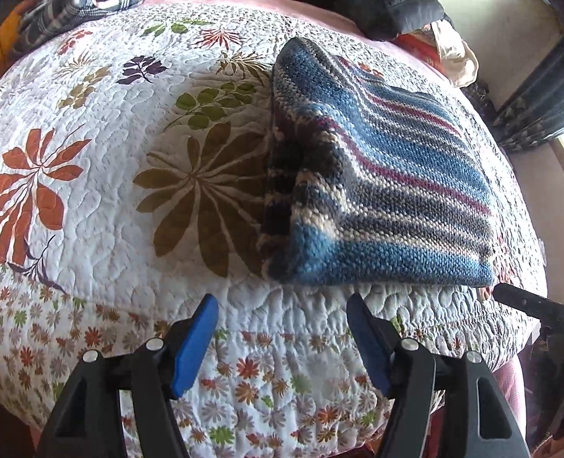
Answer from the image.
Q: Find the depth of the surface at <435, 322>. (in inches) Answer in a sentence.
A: The surface at <435, 322> has a depth from the camera of 7.2 inches.
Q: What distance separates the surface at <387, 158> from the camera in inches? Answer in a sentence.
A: Measured from the camera, the surface at <387, 158> is 6.5 inches away.
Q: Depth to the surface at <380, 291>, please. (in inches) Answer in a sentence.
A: In this image, the depth of the surface at <380, 291> is roughly 7.2 inches.
